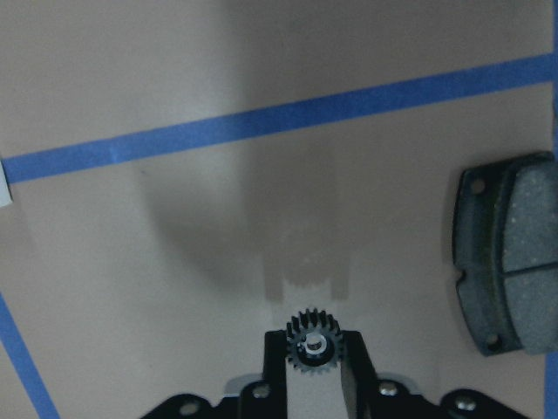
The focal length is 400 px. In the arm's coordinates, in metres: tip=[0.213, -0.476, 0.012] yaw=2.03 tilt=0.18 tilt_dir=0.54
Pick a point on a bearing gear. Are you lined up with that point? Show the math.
Bearing gear: pixel (314, 346)
Going straight down, the gripper lands at: (312, 356)
Offset right in the image ≈ 0.000 m
Offset up in the image ≈ 0.010 m
Image right, in the arm's axes = (cos(yaw), sin(yaw)) = (cos(2.03), sin(2.03)) = (-0.443, 0.896)
Image up, in the arm's axes = (-sin(yaw), cos(yaw)) = (-0.896, -0.443)
Move = offset right × image right + offset up × image up = 0.000 × (-0.443, 0.896) + 0.010 × (-0.896, -0.443) = (-0.009, -0.004) m
Goal = tip + move = (0.213, -0.476) + (-0.009, -0.004) = (0.204, -0.480) m
Length of the move = √((-0.009)² + (-0.004)²) = 0.010 m
Lined up (within 0.02 m)? 0.010 < 0.02, so yes
